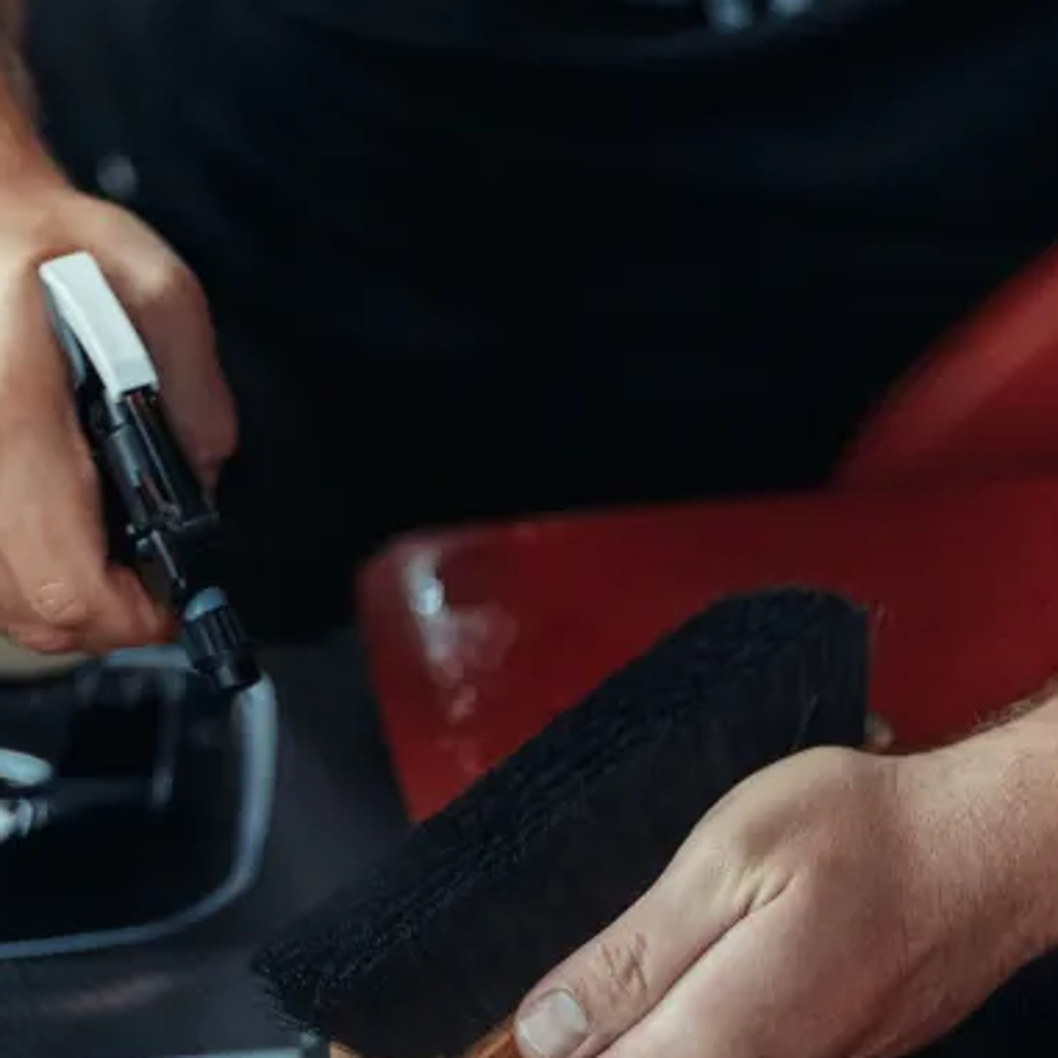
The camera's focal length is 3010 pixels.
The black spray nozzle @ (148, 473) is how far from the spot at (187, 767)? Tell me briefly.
Approximately 13.3 centimeters.
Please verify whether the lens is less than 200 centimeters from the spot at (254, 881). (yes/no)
Yes
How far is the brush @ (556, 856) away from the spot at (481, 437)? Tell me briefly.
Approximately 39.0 centimeters.
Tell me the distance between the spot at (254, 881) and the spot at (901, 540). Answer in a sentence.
That's roughly 23.4 centimeters.
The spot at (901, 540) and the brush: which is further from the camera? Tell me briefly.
The spot at (901, 540).
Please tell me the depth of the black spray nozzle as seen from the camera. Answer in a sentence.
It's about 76.1 centimeters away.
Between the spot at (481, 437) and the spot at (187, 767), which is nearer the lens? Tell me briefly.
Should be the spot at (187, 767).
